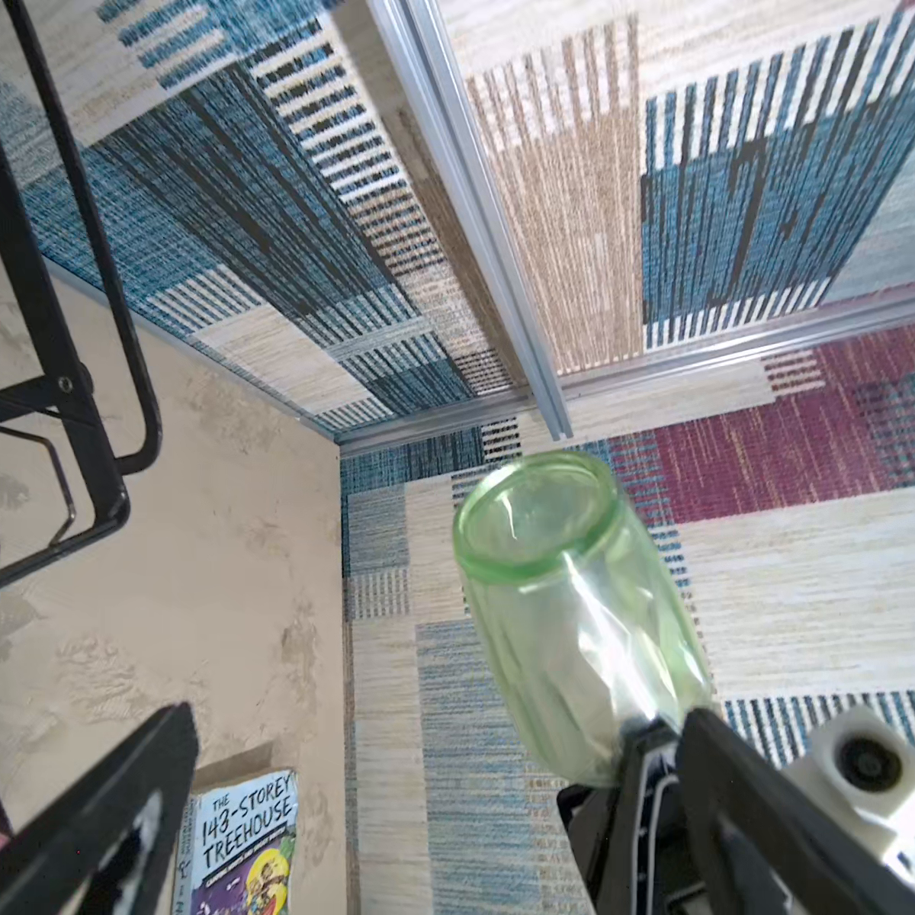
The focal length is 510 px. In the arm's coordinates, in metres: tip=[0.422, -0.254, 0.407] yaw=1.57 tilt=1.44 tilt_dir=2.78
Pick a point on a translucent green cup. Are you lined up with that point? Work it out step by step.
Translucent green cup: pixel (579, 601)
Where the gripper would land if lowered vertically: left of the picture
Gap right in the picture ≈ 0.067 m
Gap up in the picture ≈ 0.050 m
Picture right, in the arm's axes = (cos(yaw), sin(yaw)) = (cos(1.57), sin(1.57)) = (0.001, 1.000)
Picture up, in the arm's axes = (-sin(yaw), cos(yaw)) = (-1.000, 0.001)
Move = gap right * picture right + gap up * picture up = 0.067 * (0.001, 1.000) + 0.050 * (-1.000, 0.001) = (-0.050, 0.067) m
Goal = tip + move = (0.422, -0.254) + (-0.050, 0.067) = (0.372, -0.187) m
Length of the move = sqrt((-0.050)^2 + 0.067^2) = 0.084 m
Lined up (within 0.02 m)? 0.084 >= 0.02, so no
